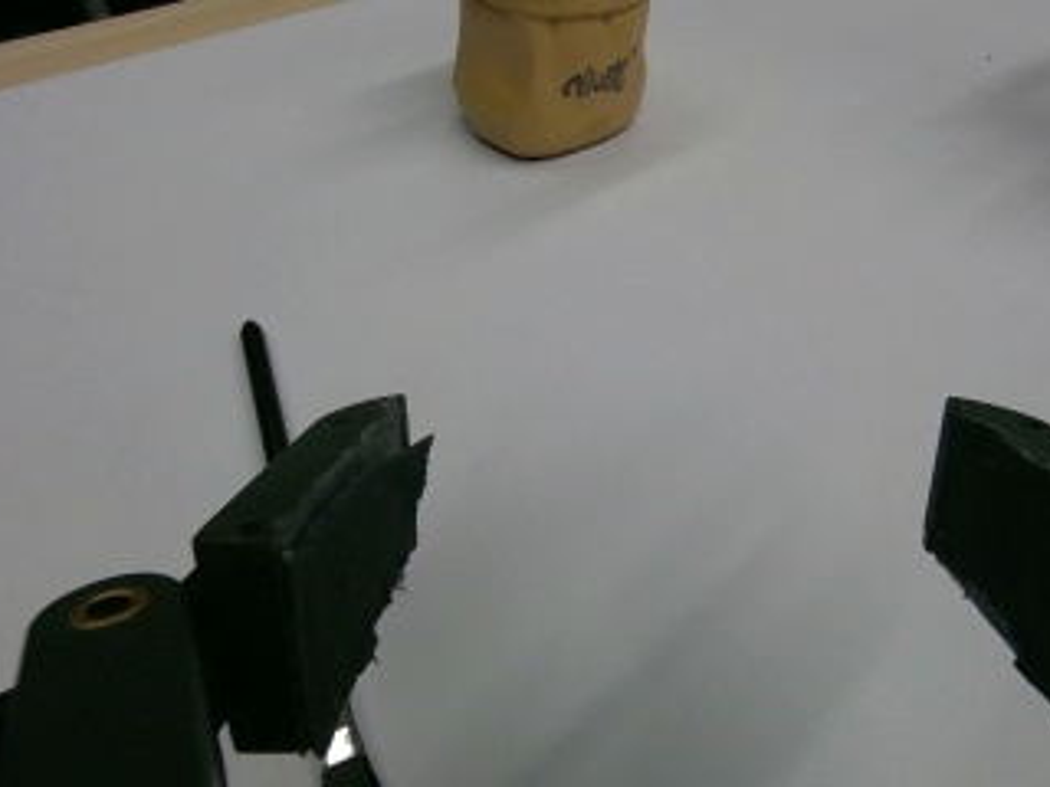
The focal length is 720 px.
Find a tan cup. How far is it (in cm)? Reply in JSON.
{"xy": [549, 57], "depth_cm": 27.3}
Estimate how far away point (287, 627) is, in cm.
6.5
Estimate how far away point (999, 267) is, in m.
0.290
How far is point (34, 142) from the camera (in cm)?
28.9
